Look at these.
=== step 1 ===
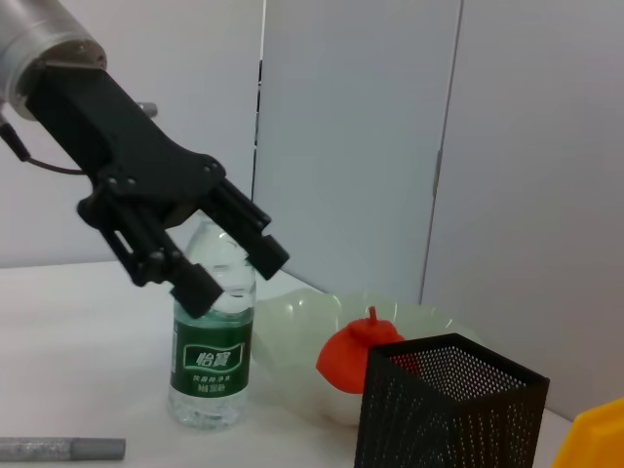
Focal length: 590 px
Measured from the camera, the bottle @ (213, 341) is 42.3 centimetres away.
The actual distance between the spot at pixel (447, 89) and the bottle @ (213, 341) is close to 35.8 centimetres.
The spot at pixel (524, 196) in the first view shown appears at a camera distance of 53.8 centimetres.
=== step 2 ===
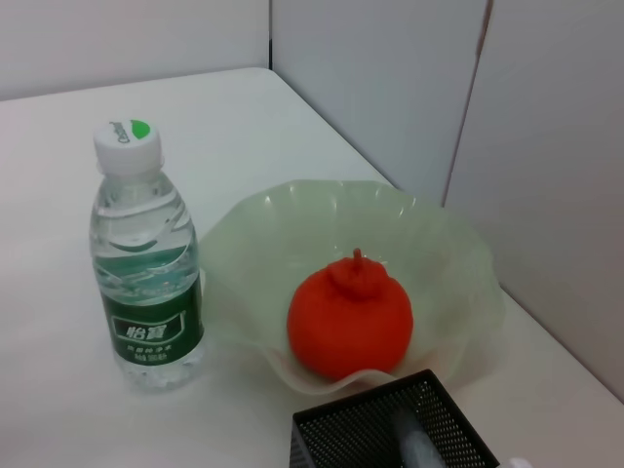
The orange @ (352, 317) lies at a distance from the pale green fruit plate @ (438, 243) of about 12.2 centimetres.
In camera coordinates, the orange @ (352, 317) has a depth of 38.6 centimetres.
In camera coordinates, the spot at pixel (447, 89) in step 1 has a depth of 60.8 centimetres.
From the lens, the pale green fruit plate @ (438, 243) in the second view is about 47.1 centimetres away.
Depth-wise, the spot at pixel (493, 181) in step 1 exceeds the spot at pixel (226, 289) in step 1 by 14.3 centimetres.
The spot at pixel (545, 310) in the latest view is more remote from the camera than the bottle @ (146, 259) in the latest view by 13.0 centimetres.
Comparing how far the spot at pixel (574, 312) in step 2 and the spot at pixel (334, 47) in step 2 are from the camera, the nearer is the spot at pixel (574, 312) in step 2.
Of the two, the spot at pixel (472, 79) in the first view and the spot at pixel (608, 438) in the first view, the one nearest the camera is the spot at pixel (608, 438) in the first view.
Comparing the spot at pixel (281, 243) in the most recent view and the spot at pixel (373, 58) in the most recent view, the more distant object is the spot at pixel (373, 58) in the most recent view.
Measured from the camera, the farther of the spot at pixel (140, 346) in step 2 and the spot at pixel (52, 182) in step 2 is the spot at pixel (52, 182) in step 2.
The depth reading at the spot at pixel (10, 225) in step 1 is 78.0 centimetres.
